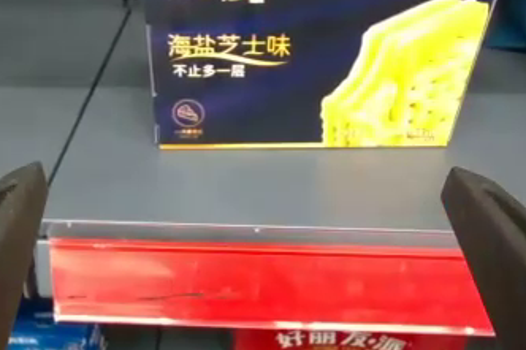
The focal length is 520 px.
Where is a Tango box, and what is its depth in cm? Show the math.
Position in the image: (317, 24)
Edges: (148, 40), (483, 36)
Size in the image = sqrt((483 - 148)**2 + (40 - 36)**2) = 335 px
Real size ~ 16.1 cm
Distance from the camera = focal length * real size / size in the image = 520 * 16.1 / 335 = 25.0 cm
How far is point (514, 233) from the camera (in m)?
0.099
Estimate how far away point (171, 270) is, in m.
0.247
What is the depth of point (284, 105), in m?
0.270
